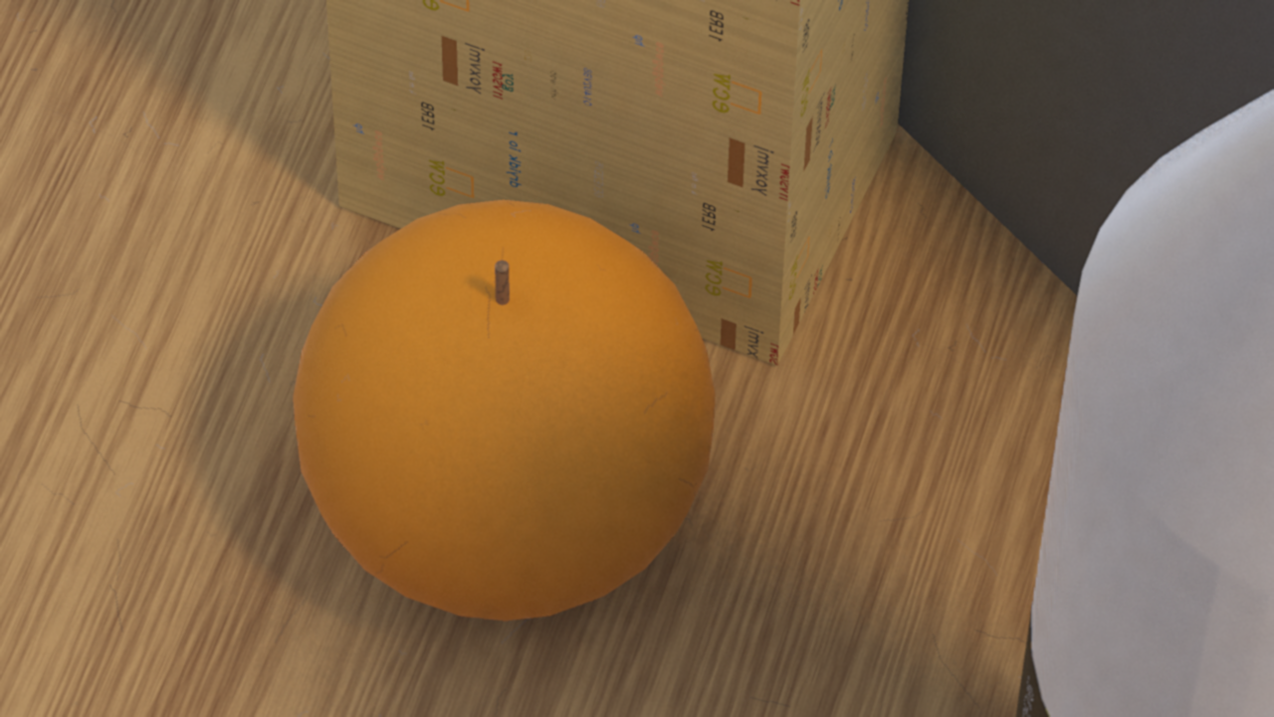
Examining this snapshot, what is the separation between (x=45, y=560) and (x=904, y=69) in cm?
19.3

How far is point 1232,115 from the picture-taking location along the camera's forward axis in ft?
2.275

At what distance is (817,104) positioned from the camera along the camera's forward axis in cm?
92.1

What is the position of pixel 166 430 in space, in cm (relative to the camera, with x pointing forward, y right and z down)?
(96.1, -8.9, 1.4)

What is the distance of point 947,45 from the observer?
969 mm

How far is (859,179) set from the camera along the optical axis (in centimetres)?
98.3

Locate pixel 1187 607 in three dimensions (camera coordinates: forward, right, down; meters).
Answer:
(0.686, 0.075, 0.034)

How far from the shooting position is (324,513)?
2.994 ft

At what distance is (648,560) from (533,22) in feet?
0.326

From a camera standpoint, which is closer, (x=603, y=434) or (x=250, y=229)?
(x=603, y=434)

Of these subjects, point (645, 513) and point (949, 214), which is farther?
point (949, 214)

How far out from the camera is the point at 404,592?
913 mm

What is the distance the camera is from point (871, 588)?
94.3 cm

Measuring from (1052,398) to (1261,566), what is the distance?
29.9cm

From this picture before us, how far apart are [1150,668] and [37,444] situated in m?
0.316

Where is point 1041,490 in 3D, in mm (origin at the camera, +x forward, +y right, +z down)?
(956, 76, 25)

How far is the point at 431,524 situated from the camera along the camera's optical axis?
89.2 centimetres

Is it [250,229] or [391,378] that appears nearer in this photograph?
[391,378]

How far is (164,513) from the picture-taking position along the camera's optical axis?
951 mm

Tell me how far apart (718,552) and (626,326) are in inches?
2.67
